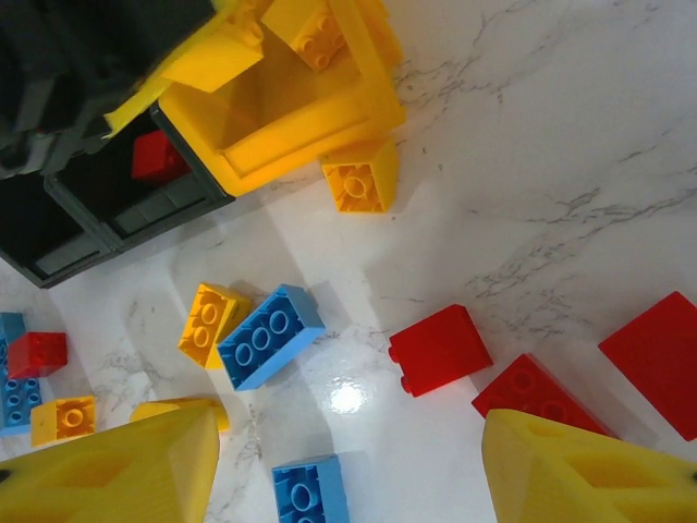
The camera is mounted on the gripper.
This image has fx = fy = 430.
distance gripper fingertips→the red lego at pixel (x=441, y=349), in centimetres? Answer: Approx. 11.4 centimetres
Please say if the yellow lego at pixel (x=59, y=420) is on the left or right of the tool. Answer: Left
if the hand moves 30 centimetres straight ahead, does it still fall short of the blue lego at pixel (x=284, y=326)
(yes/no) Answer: No
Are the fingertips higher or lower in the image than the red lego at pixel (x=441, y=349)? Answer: Lower
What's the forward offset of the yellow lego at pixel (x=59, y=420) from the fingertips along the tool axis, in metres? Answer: Approx. 0.185 metres
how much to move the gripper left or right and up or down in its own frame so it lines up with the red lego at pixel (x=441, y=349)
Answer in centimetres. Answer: Right by 4.2 centimetres / down by 4.7 centimetres
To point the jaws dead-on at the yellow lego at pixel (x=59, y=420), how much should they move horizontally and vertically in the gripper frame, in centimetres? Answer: Left by 23.4 centimetres / down by 18.3 centimetres
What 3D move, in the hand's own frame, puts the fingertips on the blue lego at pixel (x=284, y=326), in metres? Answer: Left by 0.040 metres / down by 0.066 metres / forward by 0.145 metres
